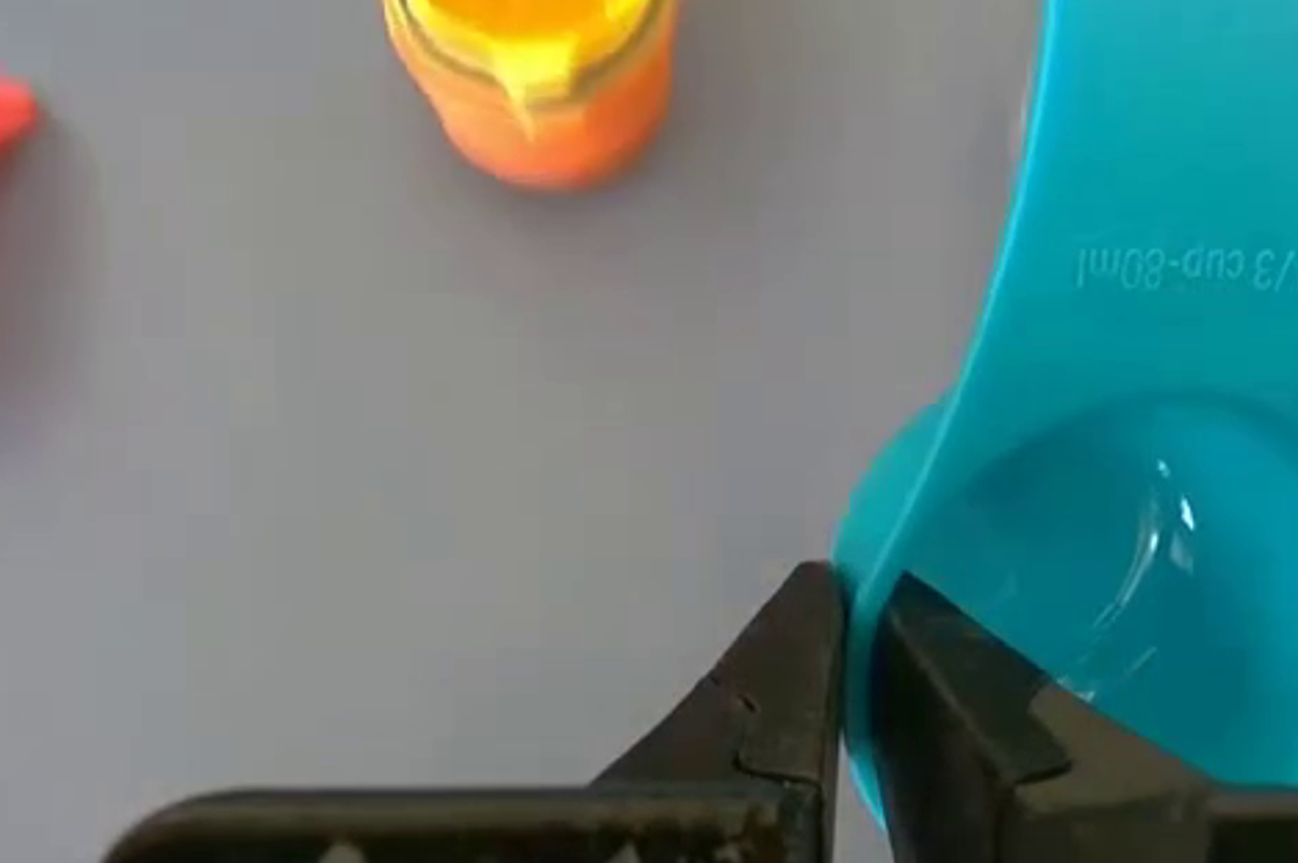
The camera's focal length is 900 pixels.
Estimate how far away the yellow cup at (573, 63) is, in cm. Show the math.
True size ≈ 7.7 cm
Edge pixels: (402, 63), (671, 63)
Apparent size = 671 − 402 = 269 px
Distance = focal length × true size / apparent size = 900 × 7.7 / 269 = 25.8 cm
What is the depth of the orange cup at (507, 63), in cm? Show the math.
True size ≈ 7.7 cm
Edge pixels: (402, 63), (671, 63)
Apparent size = 671 − 402 = 269 px
Distance = focal length × true size / apparent size = 900 × 7.7 / 269 = 25.8 cm
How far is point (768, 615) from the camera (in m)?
0.089
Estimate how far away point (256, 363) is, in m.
0.280
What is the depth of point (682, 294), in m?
0.297
